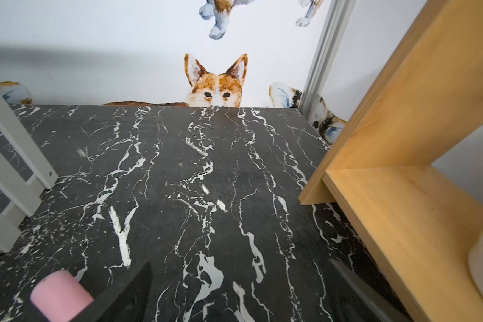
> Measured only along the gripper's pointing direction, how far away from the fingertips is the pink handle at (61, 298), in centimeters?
2.3 cm
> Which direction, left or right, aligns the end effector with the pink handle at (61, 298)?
left
